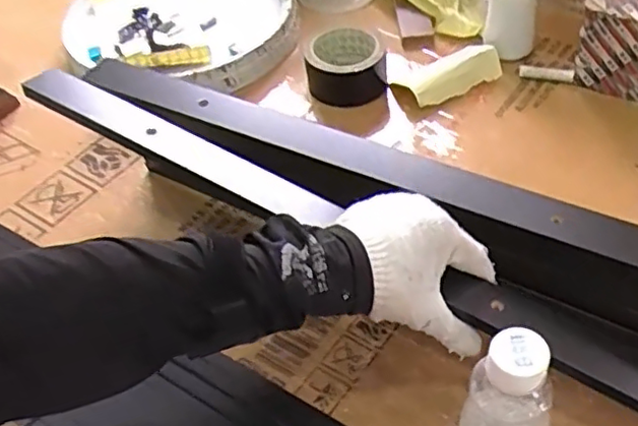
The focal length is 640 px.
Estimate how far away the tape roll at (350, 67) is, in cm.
76.7
